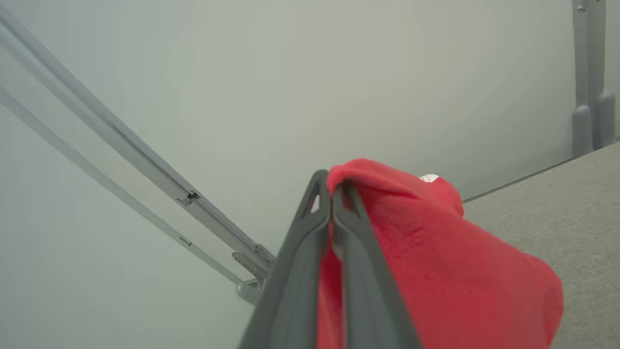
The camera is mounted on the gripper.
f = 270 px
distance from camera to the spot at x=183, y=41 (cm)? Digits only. 53
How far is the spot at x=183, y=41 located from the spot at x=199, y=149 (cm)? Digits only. 25
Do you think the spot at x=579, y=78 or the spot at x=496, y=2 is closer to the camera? spot at x=496, y=2
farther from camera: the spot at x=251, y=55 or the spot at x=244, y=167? spot at x=244, y=167
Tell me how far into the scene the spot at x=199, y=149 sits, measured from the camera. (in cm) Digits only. 67
